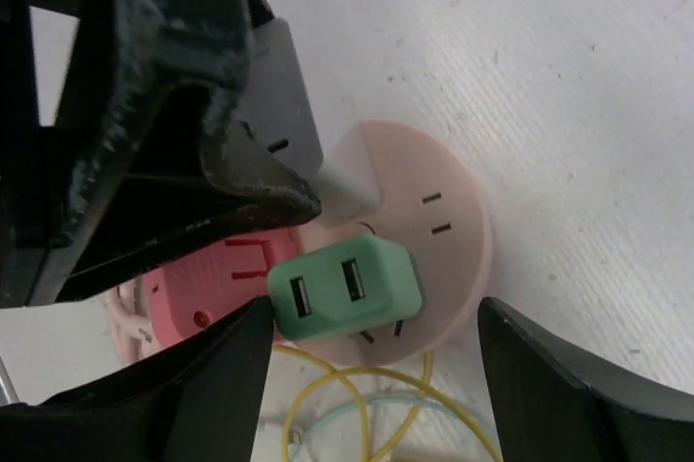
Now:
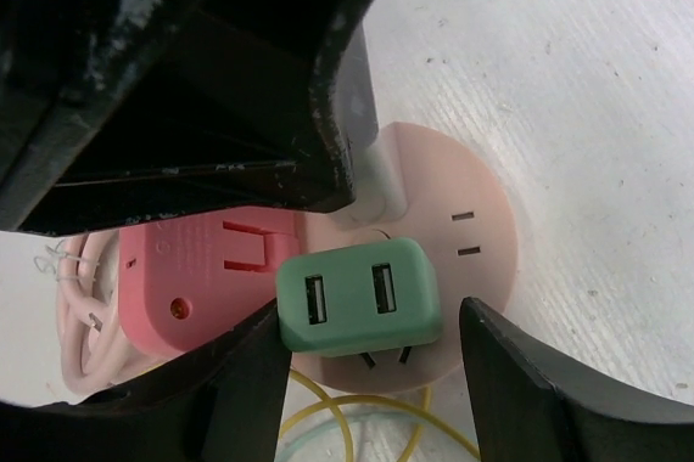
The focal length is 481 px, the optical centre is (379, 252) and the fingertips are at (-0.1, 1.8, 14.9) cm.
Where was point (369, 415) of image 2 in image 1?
[376, 381]
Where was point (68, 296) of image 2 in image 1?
[116, 317]
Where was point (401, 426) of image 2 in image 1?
[405, 390]
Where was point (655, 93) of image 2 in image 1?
[595, 90]
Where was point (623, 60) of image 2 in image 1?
[565, 62]
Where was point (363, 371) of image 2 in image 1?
[364, 346]
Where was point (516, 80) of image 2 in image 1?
[470, 89]
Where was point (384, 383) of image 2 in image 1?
[383, 355]
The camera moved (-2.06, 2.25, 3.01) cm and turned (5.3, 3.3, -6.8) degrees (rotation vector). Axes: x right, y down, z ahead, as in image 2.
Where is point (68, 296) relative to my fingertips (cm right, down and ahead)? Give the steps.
Same point in image 1: (116, 317)
Lens distortion: small
With the camera's turn undone = (116, 317) rotated by (-5.3, -3.3, 6.8) degrees = (66, 331)
Parallax in y = 331 - 296 = 35 px
Pixels from centre = 331 - 252 = 79 px
Depth = (focal length × move down - pixels from centre × move ahead) / parallax = (481 × 2.25 - 79 × 3.01) / 35 = (1082.25 - 237.79) / 35 = 844.46 / 35 = 24.1 cm
Right of the camera ≈ -15.8 cm
Down from the camera ≈ 2.2 cm
From the fingertips = (right, down, depth) - fingertips = (-15.8, 2.2, 24.1) - (-0.1, 1.8, 14.9) = (-15.7, 0.4, 9.2) cm
Between the fingers? no
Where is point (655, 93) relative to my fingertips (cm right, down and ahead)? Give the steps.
Same point in image 1: (595, 90)
Lens distortion: small
With the camera's turn undone = (595, 90) rotated by (-5.3, -3.3, 6.8) degrees = (572, 165)
Parallax in x = 572 - 655 = -83 px
Pixels from centre = 572 - 379 = 193 px
Depth = (focal length × move right - pixels from centre × move ahead) / parallax = (481 × (-2.06) - 193 × 3.01) / (-83) = (-990.86 - 580.93) / (-83) = -1571.79 / (-83) = 18.9 cm
Right of the camera ≈ 11.0 cm
Down from the camera ≈ -6.4 cm
From the fingertips = (right, down, depth) - fingertips = (11.0, -6.4, 18.9) - (-0.1, 1.8, 14.9) = (11.1, -8.2, 4.0) cm
Between the fingers? no
